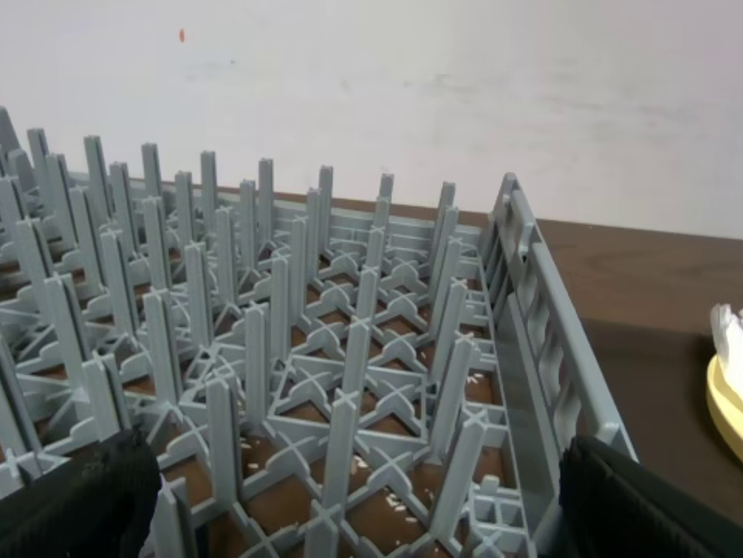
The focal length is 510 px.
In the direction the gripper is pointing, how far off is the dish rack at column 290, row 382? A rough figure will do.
0.19 m
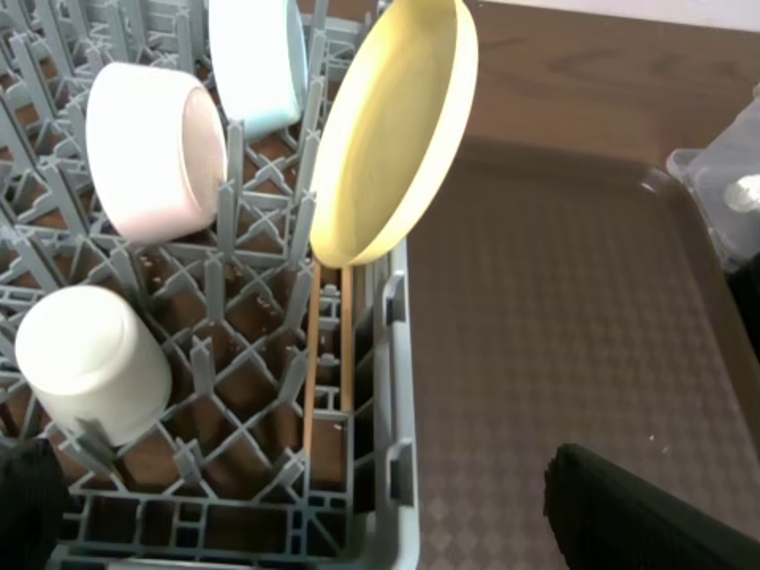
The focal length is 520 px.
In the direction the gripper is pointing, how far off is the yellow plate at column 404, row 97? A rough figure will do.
0.29 m
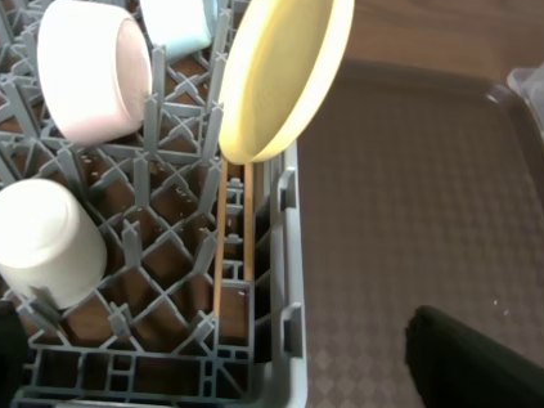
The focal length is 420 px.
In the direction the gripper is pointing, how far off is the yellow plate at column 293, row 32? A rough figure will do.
0.29 m
